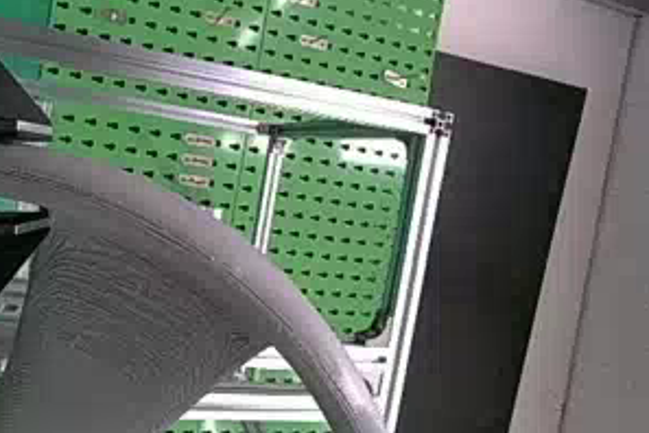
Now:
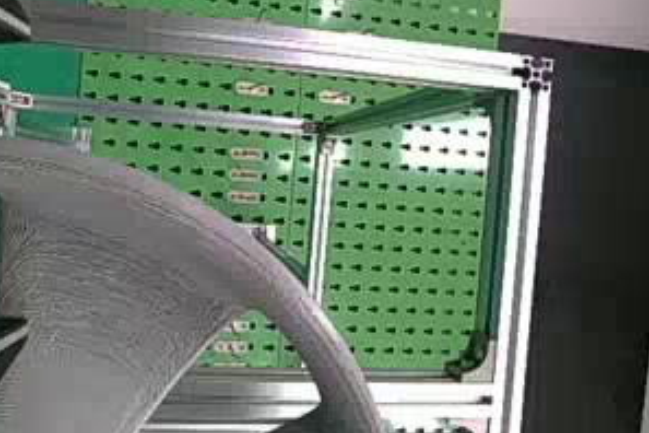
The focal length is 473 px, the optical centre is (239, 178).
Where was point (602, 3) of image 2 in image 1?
[524, 34]
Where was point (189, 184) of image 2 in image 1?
[143, 165]
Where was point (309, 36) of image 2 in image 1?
[278, 81]
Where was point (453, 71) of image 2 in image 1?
[381, 116]
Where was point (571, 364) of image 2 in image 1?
[466, 346]
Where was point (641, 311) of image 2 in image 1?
[526, 304]
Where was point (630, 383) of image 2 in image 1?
[510, 364]
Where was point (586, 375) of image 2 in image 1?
[477, 356]
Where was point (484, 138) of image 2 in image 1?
hidden
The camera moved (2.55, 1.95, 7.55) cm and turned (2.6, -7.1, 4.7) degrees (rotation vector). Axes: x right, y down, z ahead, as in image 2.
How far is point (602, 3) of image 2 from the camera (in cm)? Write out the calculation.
Same point in image 1: (524, 34)
Lens distortion: small
With the camera's turn undone = (524, 34) rotated by (-2.6, 7.1, -4.7) degrees = (592, 19)
Shift in y = 19 - 3 = 16 px
Pixels from centre = 19 - 178 = -159 px
Depth = (focal length * move down - pixels from centre * move ahead) / shift = (473 * 1.95 - (-159) * 7.55) / 16 = (922.35 - (-1200.45)) / 16 = 2122.8 / 16 = 132.7 cm
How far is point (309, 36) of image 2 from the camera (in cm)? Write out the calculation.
Same point in image 1: (278, 81)
Lens distortion: small
With the camera's turn undone = (278, 81) rotated by (-2.6, 7.1, -4.7) degrees = (330, 96)
Shift in y = 96 - 36 = 60 px
Pixels from centre = 96 - 178 = -82 px
Depth = (focal length * move down - pixels from centre * move ahead) / shift = (473 * 1.95 - (-82) * 7.55) / 60 = (922.35 - (-619.1)) / 60 = 1541.45 / 60 = 25.7 cm
